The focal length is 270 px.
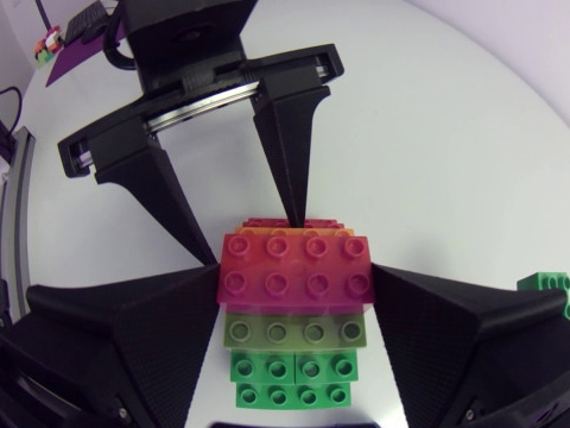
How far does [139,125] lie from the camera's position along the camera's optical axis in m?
0.104

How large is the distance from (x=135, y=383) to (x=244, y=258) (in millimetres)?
75

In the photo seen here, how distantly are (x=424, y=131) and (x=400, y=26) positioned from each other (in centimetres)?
30.8

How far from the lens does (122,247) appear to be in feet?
0.713

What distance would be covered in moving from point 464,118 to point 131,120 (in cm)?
36.1

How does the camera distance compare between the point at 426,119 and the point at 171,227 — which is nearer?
the point at 171,227

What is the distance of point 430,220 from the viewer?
0.219 meters

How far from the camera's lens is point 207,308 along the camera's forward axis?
0.098 m

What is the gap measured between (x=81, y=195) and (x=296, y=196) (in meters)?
0.262

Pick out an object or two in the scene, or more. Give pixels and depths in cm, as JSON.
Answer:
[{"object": "red brick", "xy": [295, 264], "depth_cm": 11.7}]

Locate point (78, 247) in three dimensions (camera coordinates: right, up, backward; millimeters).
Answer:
(-213, -38, -218)

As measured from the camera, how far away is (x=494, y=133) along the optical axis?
26.9 centimetres

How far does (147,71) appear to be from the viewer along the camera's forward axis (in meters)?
0.093

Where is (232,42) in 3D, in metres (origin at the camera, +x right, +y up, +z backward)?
(-0.024, 0.073, -0.098)

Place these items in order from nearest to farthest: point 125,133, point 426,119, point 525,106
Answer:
point 125,133, point 426,119, point 525,106

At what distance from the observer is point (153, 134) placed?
0.414 feet

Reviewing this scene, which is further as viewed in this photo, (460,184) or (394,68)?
(394,68)

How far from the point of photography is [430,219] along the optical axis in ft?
0.720
